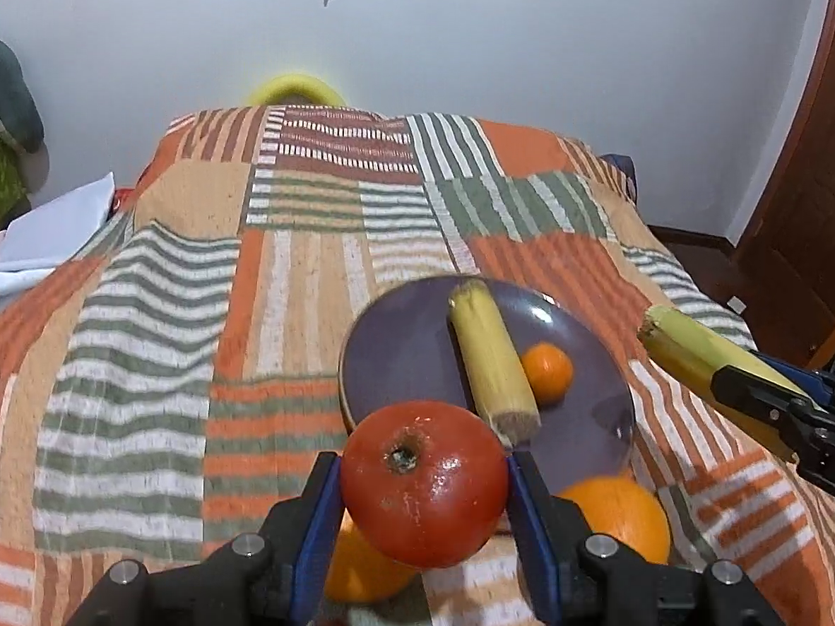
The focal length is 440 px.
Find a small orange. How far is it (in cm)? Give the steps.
Position in the image: (549, 370)
Edge pixels: (538, 344), (561, 399)
Apparent size = sqrt((561 - 538)^2 + (399 - 344)^2) = 60 px
Physical size ≈ 3.9 cm
Distance = focal length * physical size / apparent size = 440 * 3.9 / 60 = 28.6 cm
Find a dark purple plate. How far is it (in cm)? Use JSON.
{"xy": [400, 351], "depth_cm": 27.9}
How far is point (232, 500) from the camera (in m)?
0.202
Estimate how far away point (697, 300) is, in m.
0.409
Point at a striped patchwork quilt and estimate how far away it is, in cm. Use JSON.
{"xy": [152, 396], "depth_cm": 22.7}
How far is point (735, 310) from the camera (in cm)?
151.4
